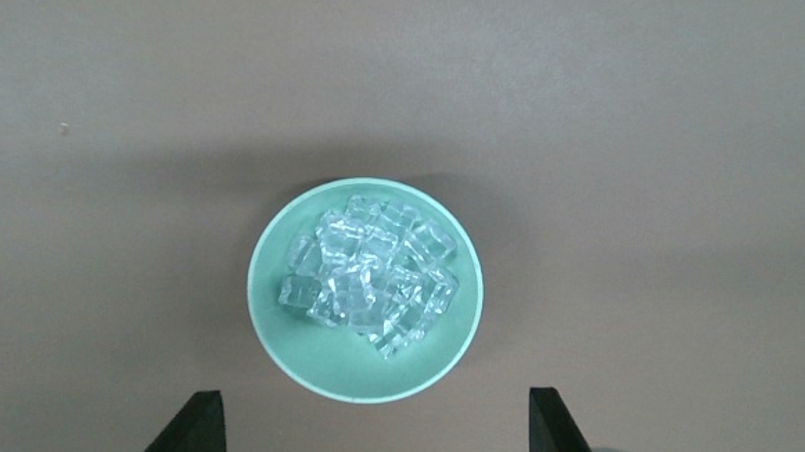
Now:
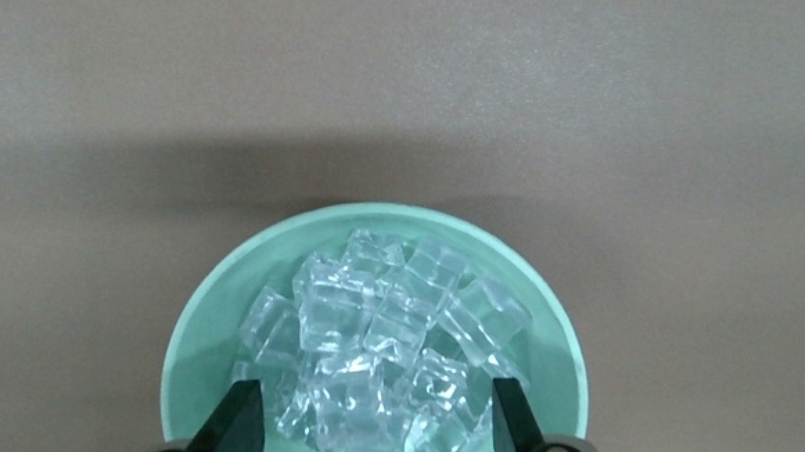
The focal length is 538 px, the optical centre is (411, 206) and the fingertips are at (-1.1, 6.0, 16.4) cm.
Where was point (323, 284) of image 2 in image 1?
[334, 226]
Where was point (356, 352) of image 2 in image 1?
[354, 264]
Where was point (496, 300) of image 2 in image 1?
[436, 235]
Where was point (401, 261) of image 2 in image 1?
[379, 212]
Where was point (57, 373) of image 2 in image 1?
[174, 291]
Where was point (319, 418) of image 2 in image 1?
[334, 300]
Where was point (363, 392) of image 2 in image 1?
[358, 286]
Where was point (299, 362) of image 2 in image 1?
[322, 273]
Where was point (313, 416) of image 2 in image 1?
[330, 301]
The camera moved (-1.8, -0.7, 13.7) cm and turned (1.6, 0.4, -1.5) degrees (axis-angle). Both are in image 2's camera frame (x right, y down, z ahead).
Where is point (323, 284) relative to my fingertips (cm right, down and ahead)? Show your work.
In image 1: (334, 226)
Lens distortion: small
Corrected for the turn = (334, 226) rotated by (-1.6, -0.4, 1.5) degrees = (329, 239)
Parallax in y = 239 - 284 = -45 px
Pixels from centre = 239 - 206 = 33 px
Depth = (focal length * move down - pixels from centre * move ahead) / parallax = (538 * (-0.7) - 33 * 13.7) / (-45) = (-376.6 - 452.1) / (-45) = -828.7 / (-45) = 18.4 cm
Right of the camera = (x - centre x) * depth / focal length = (323 - 411) * 18.4 / 538 = -3.0 cm
Down from the camera = (y - centre y) * depth / focal length = (284 - 206) * 18.4 / 538 = 2.7 cm
From the fingertips = (right, down, depth) - fingertips = (-3.0, 2.7, 18.4) - (-1.1, 6.0, 16.4) = (-1.9, -3.3, 2.0) cm
Is that point where the fingertips would close? no
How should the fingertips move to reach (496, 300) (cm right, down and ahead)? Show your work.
In image 1: (436, 235)
Lens distortion: small
Corrected for the turn = (436, 235) rotated by (-1.6, -0.4, 1.5) degrees = (431, 251)
Parallax in x = 431 - 496 = -65 px
Pixels from centre = 431 - 411 = 20 px
Depth = (focal length * move right - pixels from centre * move ahead) / parallax = (538 * (-1.8) - 20 * 13.7) / (-65) = (-968.4 - 274) / (-65) = -1242.4 / (-65) = 19.1 cm
Right of the camera = (x - centre x) * depth / focal length = (496 - 411) * 19.1 / 538 = 3.0 cm
Down from the camera = (y - centre y) * depth / focal length = (300 - 206) * 19.1 / 538 = 3.3 cm
From the fingertips = (right, down, depth) - fingertips = (3.0, 3.3, 19.1) - (-1.1, 6.0, 16.4) = (4.1, -2.7, 2.7) cm
Is that point where the fingertips would close? no
